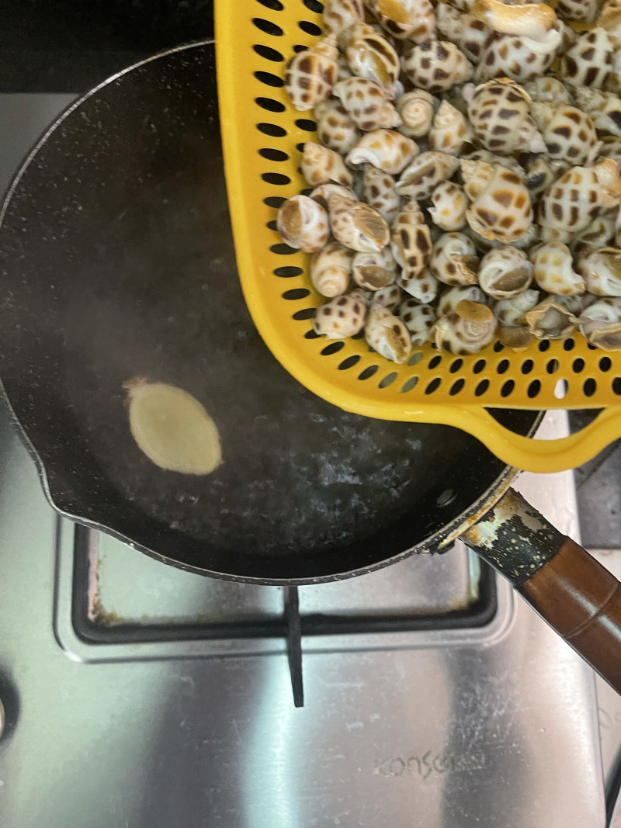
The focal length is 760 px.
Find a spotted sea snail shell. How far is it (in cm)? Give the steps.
Location: (518, 57)
Edges: (476, 68), (559, 46)
Span in pixels = √((559 - 476)² + (68 - 46)²) = 86 px
Physical span ≈ 4.0 cm
Distance from the camera = focal length · physical span / span in pixels = 760 · 4.0 / 86 = 35.3 cm
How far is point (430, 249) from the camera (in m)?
0.366
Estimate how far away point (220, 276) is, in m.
0.445
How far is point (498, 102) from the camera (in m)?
0.345
